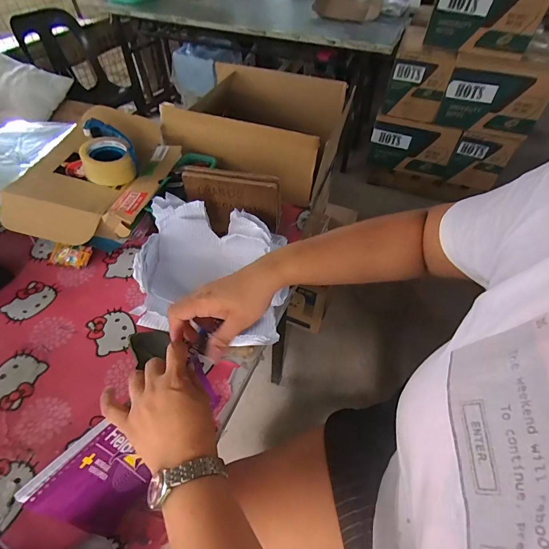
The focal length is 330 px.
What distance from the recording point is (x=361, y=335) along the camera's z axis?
1.31m

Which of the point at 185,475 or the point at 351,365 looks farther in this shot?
the point at 351,365

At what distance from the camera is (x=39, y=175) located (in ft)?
2.20

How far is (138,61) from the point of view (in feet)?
7.52

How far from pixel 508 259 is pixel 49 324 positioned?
643mm

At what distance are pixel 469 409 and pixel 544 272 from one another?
0.343 feet

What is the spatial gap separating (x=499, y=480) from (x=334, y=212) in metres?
1.14

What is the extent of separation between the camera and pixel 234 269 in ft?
2.19

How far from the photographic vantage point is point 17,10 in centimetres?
158.0

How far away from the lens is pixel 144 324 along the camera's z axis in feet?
1.81

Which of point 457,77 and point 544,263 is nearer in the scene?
point 544,263

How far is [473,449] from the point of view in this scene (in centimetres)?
21.3

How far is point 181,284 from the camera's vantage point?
64.5cm

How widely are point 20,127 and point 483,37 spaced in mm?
1840

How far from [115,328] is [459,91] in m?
1.77

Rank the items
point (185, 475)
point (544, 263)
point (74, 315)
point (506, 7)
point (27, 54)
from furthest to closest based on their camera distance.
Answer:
point (27, 54) → point (506, 7) → point (74, 315) → point (185, 475) → point (544, 263)

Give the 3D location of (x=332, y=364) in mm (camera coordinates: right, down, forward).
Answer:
(223, 346, 1269)

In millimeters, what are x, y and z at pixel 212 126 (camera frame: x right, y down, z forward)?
(-147, -354, 789)

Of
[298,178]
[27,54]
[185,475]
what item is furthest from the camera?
[27,54]

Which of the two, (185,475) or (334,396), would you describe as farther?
(334,396)

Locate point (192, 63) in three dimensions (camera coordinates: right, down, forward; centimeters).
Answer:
(-47.5, -122.9, 192.3)

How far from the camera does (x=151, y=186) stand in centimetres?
70.3

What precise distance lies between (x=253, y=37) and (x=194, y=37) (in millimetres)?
468
